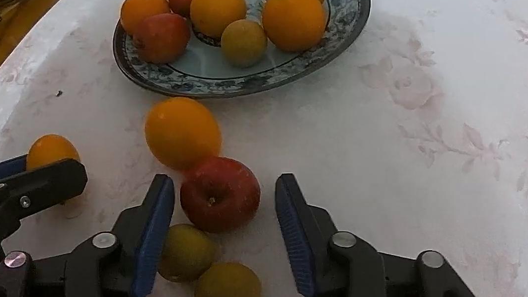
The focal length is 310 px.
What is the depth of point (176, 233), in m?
0.11
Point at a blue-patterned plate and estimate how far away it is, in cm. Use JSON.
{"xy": [350, 19], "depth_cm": 16.5}
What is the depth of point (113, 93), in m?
0.19
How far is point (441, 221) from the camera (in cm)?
9.9
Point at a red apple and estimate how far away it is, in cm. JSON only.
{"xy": [221, 193], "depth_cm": 10.6}
